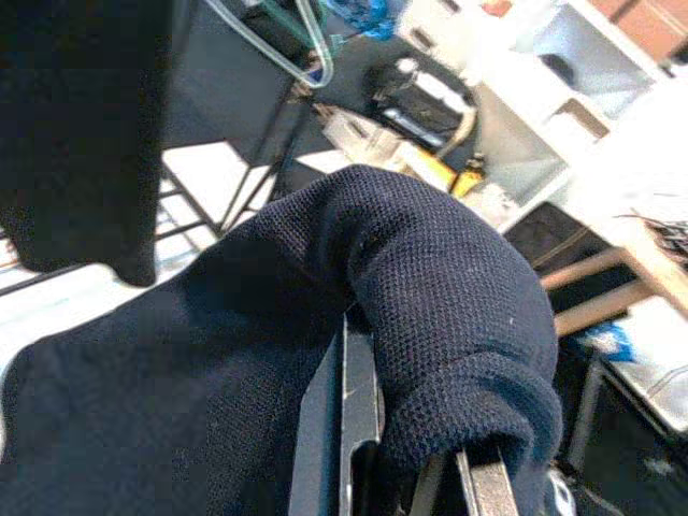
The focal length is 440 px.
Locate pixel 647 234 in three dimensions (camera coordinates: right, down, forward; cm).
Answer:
(75.1, -5.0, 106.8)

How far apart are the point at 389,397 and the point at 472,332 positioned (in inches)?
0.65

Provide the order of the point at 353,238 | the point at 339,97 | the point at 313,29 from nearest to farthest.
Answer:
the point at 353,238
the point at 313,29
the point at 339,97

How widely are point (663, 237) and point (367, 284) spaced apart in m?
1.284

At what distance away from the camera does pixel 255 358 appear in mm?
114

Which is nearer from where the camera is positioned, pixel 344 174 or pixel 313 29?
pixel 344 174

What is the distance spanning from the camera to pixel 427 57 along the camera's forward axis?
933mm

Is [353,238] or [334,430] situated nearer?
[334,430]

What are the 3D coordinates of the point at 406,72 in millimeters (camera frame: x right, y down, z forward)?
(125, -382, 900)

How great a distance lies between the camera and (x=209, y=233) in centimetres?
106.0

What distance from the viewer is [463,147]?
40.36 inches

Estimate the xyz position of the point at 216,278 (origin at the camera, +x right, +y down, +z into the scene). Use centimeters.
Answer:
(-3.7, 0.7, 12.3)

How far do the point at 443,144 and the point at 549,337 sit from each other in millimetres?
956

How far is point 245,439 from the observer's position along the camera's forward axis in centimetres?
10.5

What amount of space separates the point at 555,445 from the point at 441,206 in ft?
0.154

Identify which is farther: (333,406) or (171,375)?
(171,375)

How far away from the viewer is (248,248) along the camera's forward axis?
0.113m

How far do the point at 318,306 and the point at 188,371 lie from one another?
1.75 inches

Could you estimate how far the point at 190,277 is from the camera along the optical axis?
0.134 metres

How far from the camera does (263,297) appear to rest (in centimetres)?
11.6

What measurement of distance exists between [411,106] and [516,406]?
0.925m

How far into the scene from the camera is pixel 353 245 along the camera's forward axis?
90mm

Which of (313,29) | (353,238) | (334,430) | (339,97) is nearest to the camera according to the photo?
(334,430)
